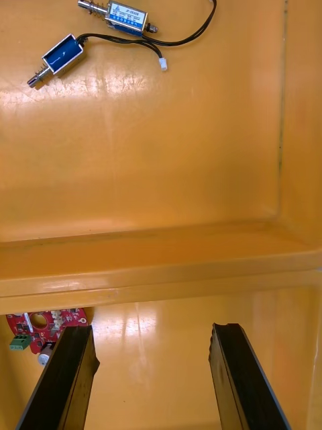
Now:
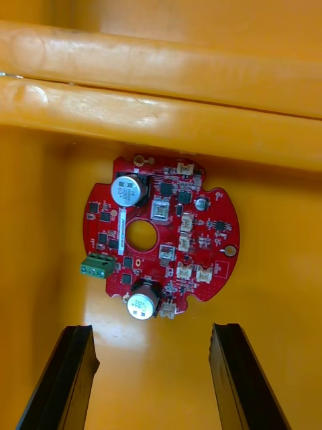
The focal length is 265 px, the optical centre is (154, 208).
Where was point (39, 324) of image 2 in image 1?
out of view
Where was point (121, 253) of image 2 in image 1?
[32, 331]
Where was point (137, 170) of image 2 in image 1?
hidden
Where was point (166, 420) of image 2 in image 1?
[94, 410]
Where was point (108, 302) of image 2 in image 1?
[36, 356]
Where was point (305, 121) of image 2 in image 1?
[55, 294]
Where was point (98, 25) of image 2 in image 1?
out of view
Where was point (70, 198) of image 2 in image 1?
out of view
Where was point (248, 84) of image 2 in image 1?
[27, 287]
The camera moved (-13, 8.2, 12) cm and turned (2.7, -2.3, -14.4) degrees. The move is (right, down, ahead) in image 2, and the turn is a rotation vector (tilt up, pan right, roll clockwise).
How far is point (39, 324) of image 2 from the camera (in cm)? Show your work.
In image 1: out of view, so can't triangulate
Depth ≈ 15.8 cm
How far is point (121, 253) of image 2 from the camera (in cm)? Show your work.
In image 1: (32, 331)
Lens distortion: small
Corrected for the turn = (32, 331) rotated by (-2.7, 2.3, 14.4) degrees = (14, 310)
Shift in x = 14 − 121 = -107 px
Pixels from centre = 14 − 154 = -140 px
Depth = (focal length × move right − pixels from centre × move ahead) / shift = (265 × (-13) − (-140) × 12) / (-107) = (-3445 − (-1680)) / (-107) = -1765 / (-107) = 16.5 cm
